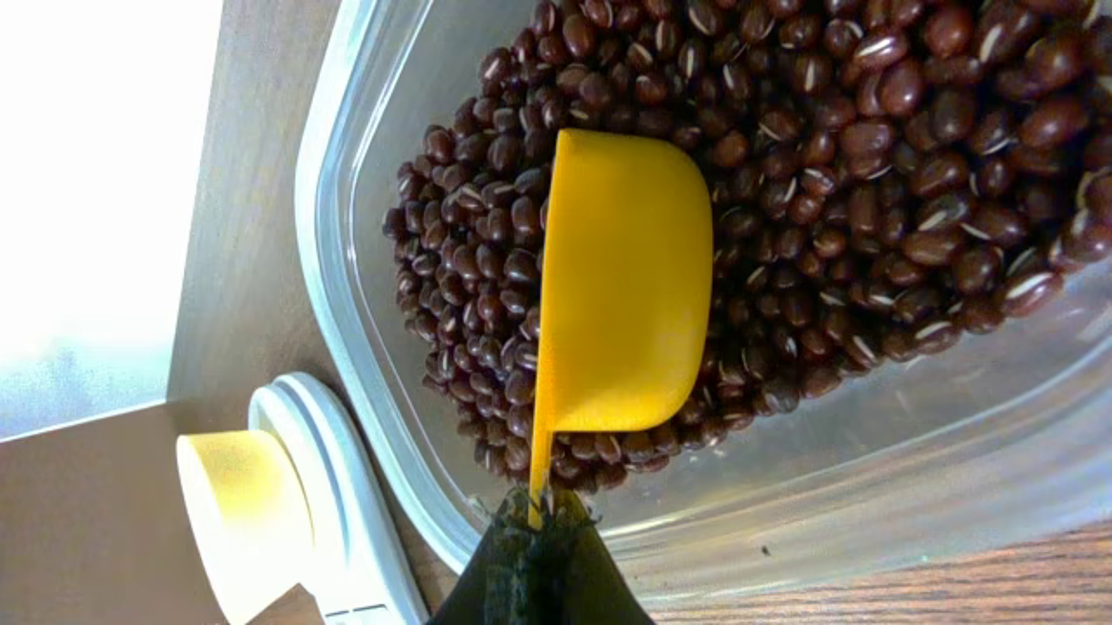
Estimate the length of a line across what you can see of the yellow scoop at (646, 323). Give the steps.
Actual size ≈ 3.0 cm
Opposite edges: (541, 316), (706, 327)
Apparent size = √((706 - 541)² + (327 - 316)²) = 165 px
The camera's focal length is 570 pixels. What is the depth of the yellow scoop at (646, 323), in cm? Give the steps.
Distance from the camera = focal length · actual size / apparent size = 570 · 3.0 / 165 = 10.4 cm
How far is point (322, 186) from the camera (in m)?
0.140
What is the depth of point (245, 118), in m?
0.411
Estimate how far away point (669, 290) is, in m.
0.099
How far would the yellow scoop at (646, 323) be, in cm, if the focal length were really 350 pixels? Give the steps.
Distance from the camera = focal length · actual size / apparent size = 350 · 3.0 / 165 = 6.4 cm
